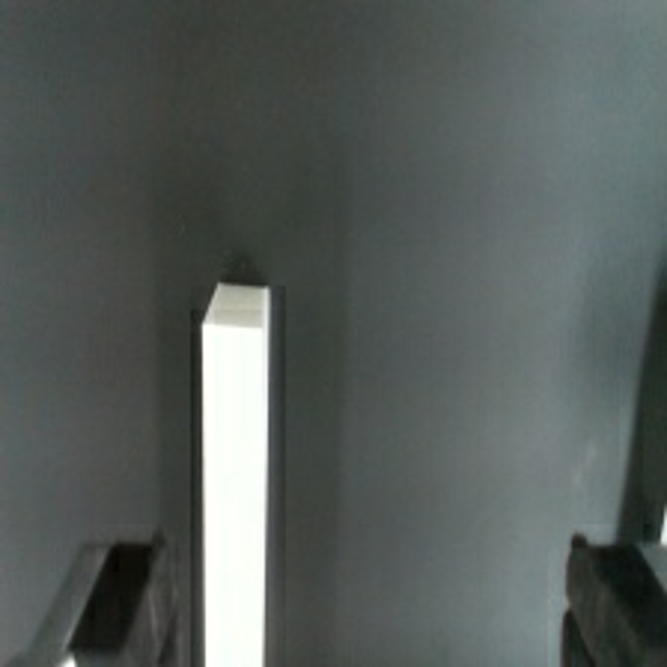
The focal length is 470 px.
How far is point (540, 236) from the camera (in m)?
0.195
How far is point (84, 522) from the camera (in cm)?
20.5
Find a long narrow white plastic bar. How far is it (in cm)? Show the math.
Location: (233, 332)
Opposite edges: (203, 474), (266, 474)
Apparent span = 266 − 203 = 63 px
True span ≈ 2.2 cm
Depth = focal length × true span ÷ apparent span = 470 × 2.2 ÷ 63 = 16.4 cm
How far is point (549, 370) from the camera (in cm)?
20.6
